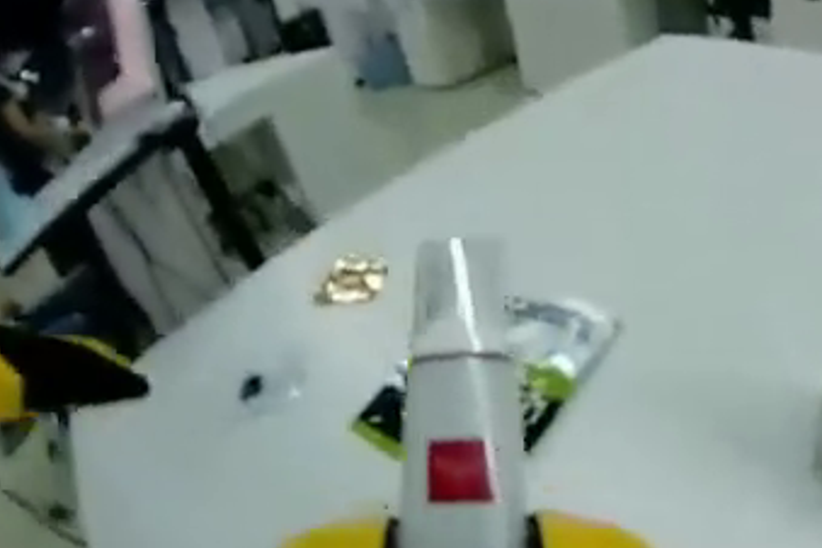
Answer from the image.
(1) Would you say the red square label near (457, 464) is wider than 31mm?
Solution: No
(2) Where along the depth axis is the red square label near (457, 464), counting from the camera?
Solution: ~0.108m
